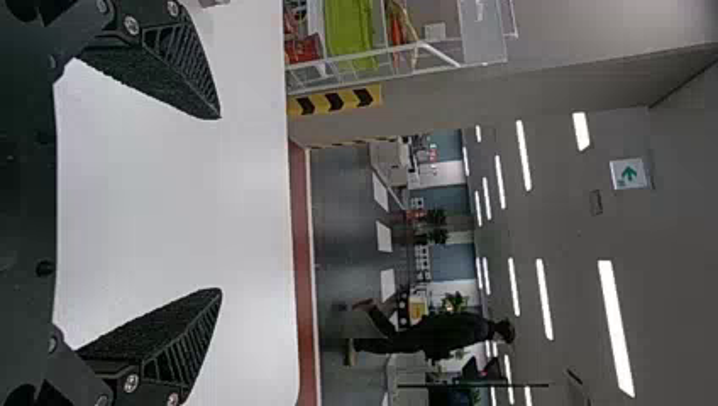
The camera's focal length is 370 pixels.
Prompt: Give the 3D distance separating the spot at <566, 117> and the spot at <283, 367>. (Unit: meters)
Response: approx. 4.69 metres

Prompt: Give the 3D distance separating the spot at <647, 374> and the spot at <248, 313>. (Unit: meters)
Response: approx. 3.88 metres

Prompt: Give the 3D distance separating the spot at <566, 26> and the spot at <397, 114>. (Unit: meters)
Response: approx. 1.11 metres

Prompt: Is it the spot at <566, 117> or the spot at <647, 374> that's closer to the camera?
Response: the spot at <647, 374>

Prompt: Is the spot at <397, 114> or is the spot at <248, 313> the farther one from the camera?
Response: the spot at <397, 114>

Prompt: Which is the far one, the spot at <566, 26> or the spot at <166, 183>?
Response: the spot at <566, 26>

